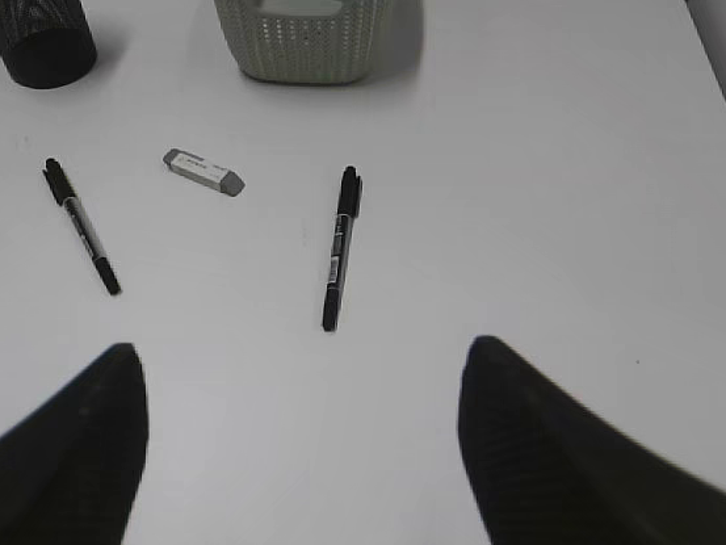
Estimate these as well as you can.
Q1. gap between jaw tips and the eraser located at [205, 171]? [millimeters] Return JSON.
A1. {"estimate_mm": 373}

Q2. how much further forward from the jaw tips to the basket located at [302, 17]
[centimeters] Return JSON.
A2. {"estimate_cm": 41.4}

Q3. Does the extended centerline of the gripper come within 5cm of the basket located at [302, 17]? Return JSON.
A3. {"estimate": true}

